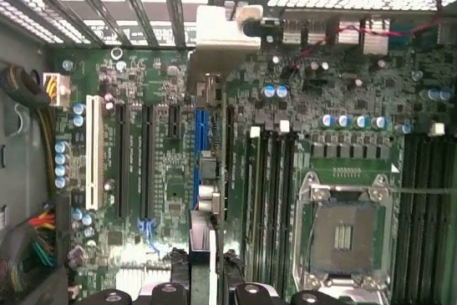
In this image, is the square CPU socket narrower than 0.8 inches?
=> no
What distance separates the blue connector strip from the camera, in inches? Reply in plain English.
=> From the viewpoint of this photo, the blue connector strip is 9.7 inches away.
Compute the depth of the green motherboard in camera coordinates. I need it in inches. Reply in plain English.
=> The z-distance from the camera to the green motherboard is 10.3 inches.
